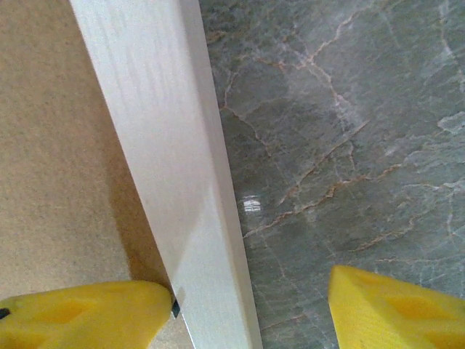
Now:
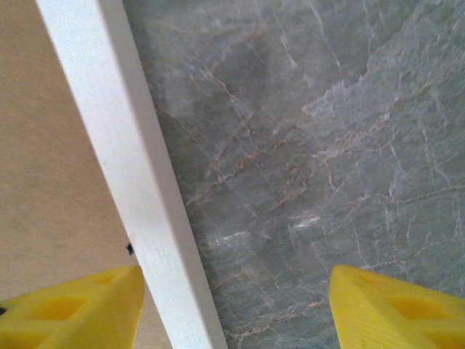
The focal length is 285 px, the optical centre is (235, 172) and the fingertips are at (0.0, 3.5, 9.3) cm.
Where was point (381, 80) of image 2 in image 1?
out of view
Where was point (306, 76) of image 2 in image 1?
[459, 74]
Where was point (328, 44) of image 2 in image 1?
out of view
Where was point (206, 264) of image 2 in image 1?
[260, 303]
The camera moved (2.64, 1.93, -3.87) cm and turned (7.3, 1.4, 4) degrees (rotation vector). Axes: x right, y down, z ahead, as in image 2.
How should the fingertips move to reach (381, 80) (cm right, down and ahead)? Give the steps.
Match in image 1: out of view, so can't triangulate
Depth ~ 11.7 cm
Right of the camera = (x - centre x) * depth / focal length = (381 - 235) * 11.7 / 285 = 6.0 cm
Down from the camera = (y - centre y) * depth / focal length = (80 - 172) * 11.7 / 285 = -3.8 cm
Offset = (right, down, depth) - fingertips = (6.0, -3.8, 11.7) - (0.0, 3.5, 9.3) = (6.0, -7.3, 2.4) cm
If I closed now, would that point be between the fingertips? no
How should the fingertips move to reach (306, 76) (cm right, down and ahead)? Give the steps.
Match in image 1: (459, 74)
Lens distortion: small
With the camera's turn undone = (459, 74) rotated by (-7.3, -1.4, -4) degrees = (434, 100)
Shift in x = 434 - 306 = 128 px
Pixels from centre = 434 - 235 = 199 px
Depth = (focal length * move right - pixels from centre * move ahead) / shift = (285 * 2.64 - 199 * (-3.87)) / 128 = (752.4 - (-770.13)) / 128 = 1522.53 / 128 = 11.9 cm
Right of the camera = (x - centre x) * depth / focal length = (306 - 235) * 11.9 / 285 = 3.0 cm
Down from the camera = (y - centre y) * depth / focal length = (76 - 172) * 11.9 / 285 = -4.0 cm
Offset = (right, down, depth) - fingertips = (3.0, -4.0, 11.9) - (0.0, 3.5, 9.3) = (3.0, -7.5, 2.6) cm
If I closed now, would that point be between the fingertips? no
